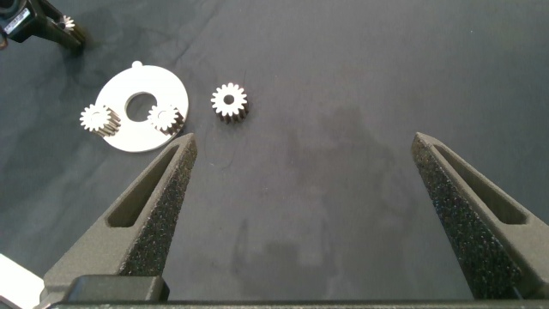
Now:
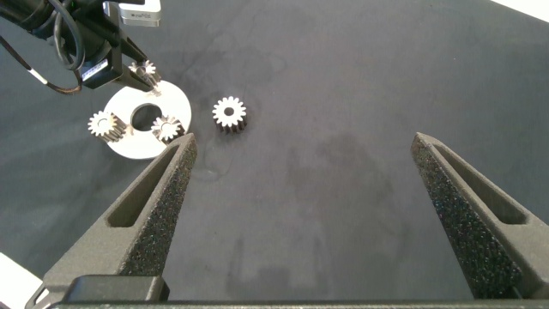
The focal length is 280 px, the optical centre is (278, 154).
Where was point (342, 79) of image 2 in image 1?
[349, 59]
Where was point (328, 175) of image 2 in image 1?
[337, 164]
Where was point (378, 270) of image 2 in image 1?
[391, 262]
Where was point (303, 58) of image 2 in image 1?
[306, 37]
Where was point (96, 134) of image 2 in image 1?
[90, 129]
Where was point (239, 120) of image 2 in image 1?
[240, 108]
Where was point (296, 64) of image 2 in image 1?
[299, 44]
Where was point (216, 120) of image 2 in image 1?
[216, 109]
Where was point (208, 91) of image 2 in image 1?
[205, 77]
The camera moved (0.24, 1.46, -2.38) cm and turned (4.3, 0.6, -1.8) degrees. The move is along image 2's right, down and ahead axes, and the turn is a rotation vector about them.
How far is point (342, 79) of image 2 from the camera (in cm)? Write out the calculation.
Same point in image 1: (349, 59)
Lens distortion: small
Without the rotation = (349, 59) rotated by (-4.3, -0.6, 1.8) degrees = (347, 84)
Shift in x = 347 - 342 = 5 px, too small to triangulate
Depth: about 47.2 cm
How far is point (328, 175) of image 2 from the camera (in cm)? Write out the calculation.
Same point in image 1: (337, 164)
Lens distortion: small
Without the rotation = (337, 164) rotated by (-4.3, -0.6, 1.8) degrees = (334, 187)
Shift in y = 187 - 175 = 12 px
Pixels from centre = 187 - 154 = 33 px
Depth = (focal length * move down - pixels from centre * move ahead) / shift = (280 * 1.46 - 33 * (-2.38)) / 12 = (408.8 - (-78.54)) / 12 = 487.34 / 12 = 40.6 cm
